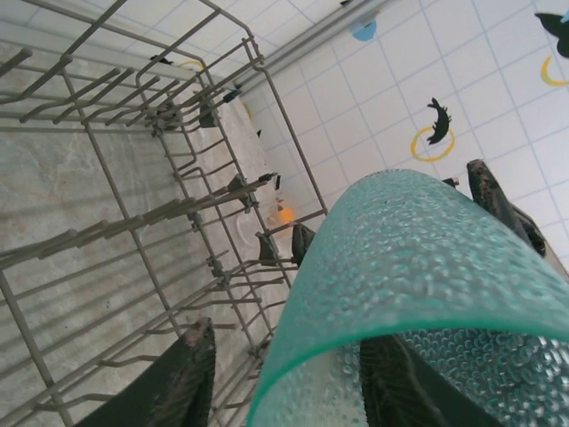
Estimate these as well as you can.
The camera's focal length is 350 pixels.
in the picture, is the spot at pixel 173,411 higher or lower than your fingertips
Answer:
lower
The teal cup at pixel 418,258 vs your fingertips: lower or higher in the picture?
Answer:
higher
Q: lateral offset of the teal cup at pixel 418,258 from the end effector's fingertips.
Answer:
3.3 cm to the right
